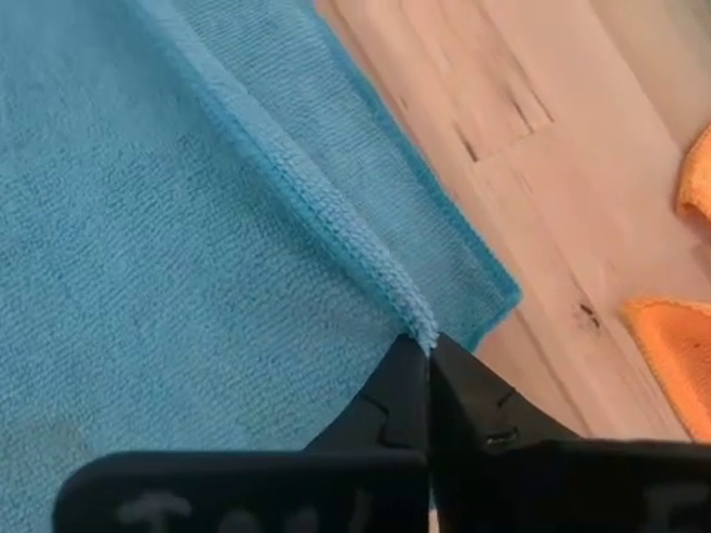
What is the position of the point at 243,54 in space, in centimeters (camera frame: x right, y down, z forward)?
(-3.8, -7.2, 16.2)

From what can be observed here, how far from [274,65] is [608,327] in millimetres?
152

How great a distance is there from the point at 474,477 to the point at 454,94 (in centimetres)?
15.1

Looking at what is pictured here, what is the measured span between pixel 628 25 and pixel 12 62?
231 millimetres

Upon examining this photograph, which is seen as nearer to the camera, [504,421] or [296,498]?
[296,498]

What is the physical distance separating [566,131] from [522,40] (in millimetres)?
40

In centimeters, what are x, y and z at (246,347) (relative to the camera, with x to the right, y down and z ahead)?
(-3.3, 2.5, 14.6)

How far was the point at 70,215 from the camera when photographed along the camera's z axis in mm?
147

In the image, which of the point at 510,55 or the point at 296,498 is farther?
the point at 510,55

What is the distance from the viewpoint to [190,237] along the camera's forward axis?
15.0 cm

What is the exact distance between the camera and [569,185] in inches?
7.15

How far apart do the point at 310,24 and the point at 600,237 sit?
0.436 feet

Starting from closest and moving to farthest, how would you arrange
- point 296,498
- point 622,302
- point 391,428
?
point 296,498 → point 391,428 → point 622,302

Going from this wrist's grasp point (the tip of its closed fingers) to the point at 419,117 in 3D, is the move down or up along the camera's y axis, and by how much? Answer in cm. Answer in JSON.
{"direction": "up", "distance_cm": 7.4}

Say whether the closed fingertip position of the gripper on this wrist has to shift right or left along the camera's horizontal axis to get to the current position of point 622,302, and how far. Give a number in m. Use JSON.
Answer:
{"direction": "right", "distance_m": 0.088}

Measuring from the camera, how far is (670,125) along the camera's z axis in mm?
193

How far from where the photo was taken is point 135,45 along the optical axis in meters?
0.155

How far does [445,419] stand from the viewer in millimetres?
78

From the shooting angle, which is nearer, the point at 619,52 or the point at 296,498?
the point at 296,498

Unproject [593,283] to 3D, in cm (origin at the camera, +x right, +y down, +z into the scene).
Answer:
(8.9, 0.6, 17.7)

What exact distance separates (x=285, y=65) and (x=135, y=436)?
0.417 feet

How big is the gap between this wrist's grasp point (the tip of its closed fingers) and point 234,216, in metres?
0.074

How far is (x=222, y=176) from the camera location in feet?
0.499

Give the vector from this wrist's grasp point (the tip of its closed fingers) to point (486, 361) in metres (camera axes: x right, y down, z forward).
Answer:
(0.033, 0.014, 0.057)

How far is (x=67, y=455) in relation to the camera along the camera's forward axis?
0.136m

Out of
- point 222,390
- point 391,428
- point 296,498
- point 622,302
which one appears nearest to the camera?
point 296,498

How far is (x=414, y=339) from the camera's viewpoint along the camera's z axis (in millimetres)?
100
